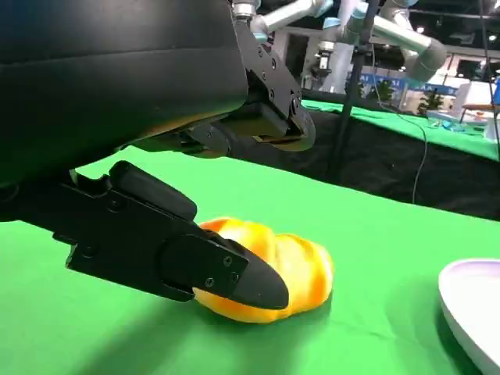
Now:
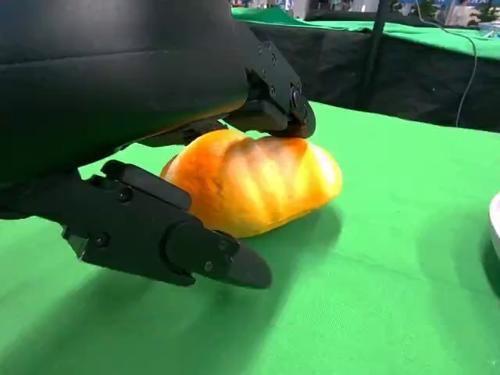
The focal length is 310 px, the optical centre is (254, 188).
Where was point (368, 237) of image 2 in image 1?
[346, 301]
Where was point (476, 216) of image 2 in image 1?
[432, 285]
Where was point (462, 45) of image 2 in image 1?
[414, 131]
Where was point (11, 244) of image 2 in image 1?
[43, 298]
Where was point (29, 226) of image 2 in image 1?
[56, 282]
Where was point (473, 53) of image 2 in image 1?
[424, 139]
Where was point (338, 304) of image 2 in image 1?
[327, 357]
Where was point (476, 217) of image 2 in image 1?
[432, 286]
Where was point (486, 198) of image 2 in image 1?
[437, 270]
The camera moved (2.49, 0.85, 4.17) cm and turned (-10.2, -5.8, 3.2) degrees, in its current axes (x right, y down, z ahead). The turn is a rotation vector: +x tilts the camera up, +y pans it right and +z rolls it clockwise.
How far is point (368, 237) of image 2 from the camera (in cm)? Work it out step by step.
Match in image 1: (346, 301)
Lens distortion: small
Corrected for the turn = (346, 301) rotated by (10.2, 5.8, -3.2) degrees = (381, 239)
Shift in x = 381 - 368 = 13 px
Pixels from centre = 381 - 254 = 127 px
Depth = (focal length · move right - pixels from centre · move ahead) / shift = (310 · 2.49 - 127 · 4.17) / 13 = (771.9 - 529.59) / 13 = 242.31 / 13 = 18.6 cm
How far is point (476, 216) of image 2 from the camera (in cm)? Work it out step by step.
Match in image 1: (432, 285)
Lens distortion: small
Corrected for the turn = (432, 285) rotated by (10.2, 5.8, -3.2) degrees = (473, 220)
Shift in y = 220 - 216 = 4 px, too small to triangulate
Depth by eye ≈ 21.1 cm
